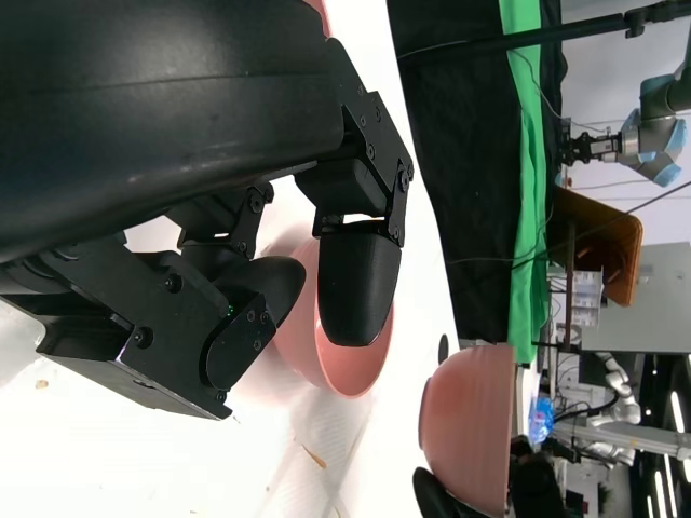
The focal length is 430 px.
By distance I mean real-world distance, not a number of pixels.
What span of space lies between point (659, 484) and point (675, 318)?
4260mm

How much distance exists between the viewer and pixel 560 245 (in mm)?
1077

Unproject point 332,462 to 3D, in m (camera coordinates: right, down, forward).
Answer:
(-0.017, 0.181, 0.379)

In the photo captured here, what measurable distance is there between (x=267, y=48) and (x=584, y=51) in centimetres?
163.6

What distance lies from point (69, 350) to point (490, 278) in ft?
3.212

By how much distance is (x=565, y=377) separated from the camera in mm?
3064

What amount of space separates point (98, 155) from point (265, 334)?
74 millimetres

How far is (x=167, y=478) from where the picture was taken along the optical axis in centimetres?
22.3

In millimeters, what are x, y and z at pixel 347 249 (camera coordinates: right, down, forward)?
(-1, -3, 136)

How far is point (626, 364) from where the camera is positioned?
2365mm

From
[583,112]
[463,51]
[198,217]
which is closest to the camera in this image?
[198,217]

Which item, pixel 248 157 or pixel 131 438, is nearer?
pixel 248 157

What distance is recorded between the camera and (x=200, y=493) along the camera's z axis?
9.56 inches

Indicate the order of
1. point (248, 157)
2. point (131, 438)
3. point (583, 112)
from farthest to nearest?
1. point (583, 112)
2. point (131, 438)
3. point (248, 157)

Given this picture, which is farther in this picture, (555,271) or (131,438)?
(555,271)

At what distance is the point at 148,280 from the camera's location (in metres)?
0.084

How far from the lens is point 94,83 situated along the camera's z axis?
5.4 cm

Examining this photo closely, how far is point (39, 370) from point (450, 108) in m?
0.783

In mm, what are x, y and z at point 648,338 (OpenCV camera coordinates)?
(892, 239, 1274)

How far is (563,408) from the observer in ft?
8.562

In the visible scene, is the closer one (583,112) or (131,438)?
(131,438)

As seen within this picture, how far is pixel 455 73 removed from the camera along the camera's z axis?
77.1 centimetres

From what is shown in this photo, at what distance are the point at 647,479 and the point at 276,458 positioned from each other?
5.644 meters
